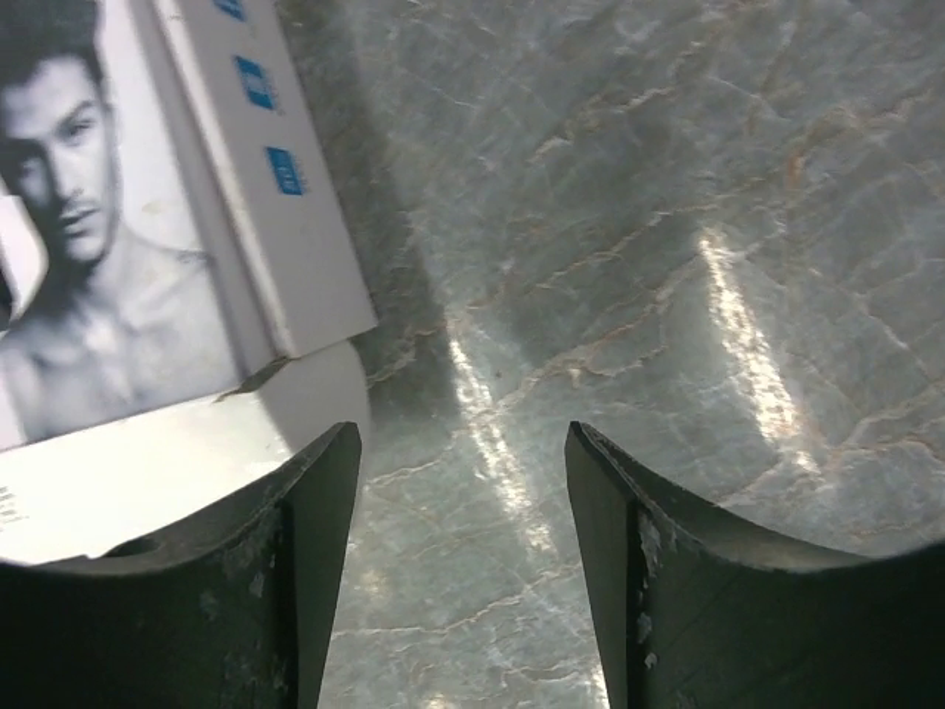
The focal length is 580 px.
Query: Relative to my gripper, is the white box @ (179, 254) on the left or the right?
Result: Left
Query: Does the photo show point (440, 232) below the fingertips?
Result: No
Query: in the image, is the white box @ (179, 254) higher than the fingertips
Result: Yes
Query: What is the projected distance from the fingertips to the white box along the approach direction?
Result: Approximately 1.6 inches
